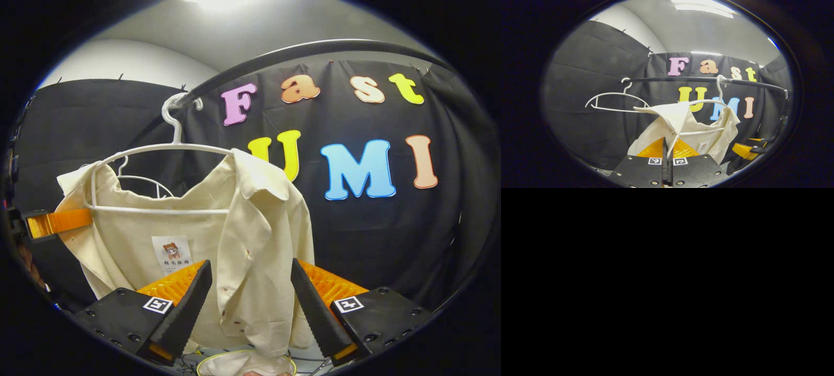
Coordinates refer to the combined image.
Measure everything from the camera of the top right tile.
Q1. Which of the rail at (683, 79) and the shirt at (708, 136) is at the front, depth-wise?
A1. The shirt.

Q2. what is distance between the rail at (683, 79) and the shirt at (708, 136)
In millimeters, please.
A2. Approximately 230 mm.

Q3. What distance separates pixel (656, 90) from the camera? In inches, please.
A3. Approximately 46.2 in.

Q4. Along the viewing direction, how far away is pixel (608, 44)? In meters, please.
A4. Approximately 0.598 m.

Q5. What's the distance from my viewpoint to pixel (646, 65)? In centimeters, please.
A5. Approximately 138.1 cm.

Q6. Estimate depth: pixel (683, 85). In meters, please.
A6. Approximately 1.064 m.

